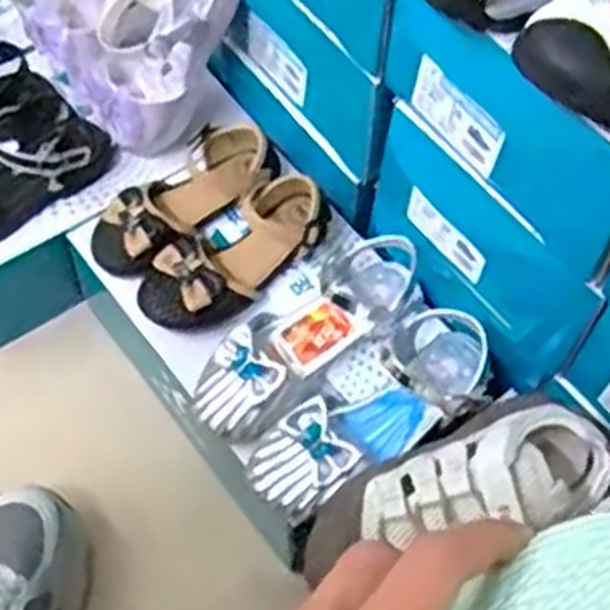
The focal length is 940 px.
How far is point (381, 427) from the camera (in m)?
0.667
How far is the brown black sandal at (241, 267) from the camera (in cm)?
77.0
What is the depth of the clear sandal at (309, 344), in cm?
72.4
